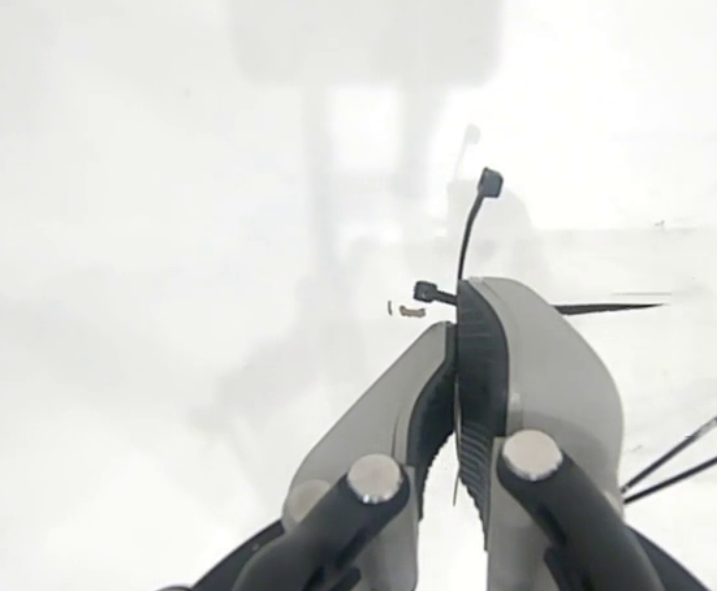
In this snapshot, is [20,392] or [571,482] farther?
[20,392]

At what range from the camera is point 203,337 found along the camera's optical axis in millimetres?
197

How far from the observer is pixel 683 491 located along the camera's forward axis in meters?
0.187

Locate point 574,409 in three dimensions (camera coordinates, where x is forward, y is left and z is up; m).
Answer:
(0.095, -0.038, -0.020)

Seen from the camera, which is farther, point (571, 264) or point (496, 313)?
point (571, 264)

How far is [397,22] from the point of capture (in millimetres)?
149

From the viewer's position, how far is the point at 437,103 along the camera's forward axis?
0.155 metres

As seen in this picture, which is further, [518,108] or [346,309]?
[346,309]

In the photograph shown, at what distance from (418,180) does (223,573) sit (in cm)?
11.4

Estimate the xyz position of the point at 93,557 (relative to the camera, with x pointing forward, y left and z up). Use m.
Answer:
(0.245, 0.101, -0.104)

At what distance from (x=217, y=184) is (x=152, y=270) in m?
0.036

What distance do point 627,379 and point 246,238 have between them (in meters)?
0.127

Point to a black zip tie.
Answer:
(489, 184)

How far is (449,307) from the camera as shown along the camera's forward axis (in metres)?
0.178

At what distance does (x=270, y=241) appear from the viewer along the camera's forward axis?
7.07 inches

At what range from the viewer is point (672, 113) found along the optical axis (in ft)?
0.471

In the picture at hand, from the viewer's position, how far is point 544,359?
10.2cm

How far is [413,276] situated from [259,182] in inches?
2.03
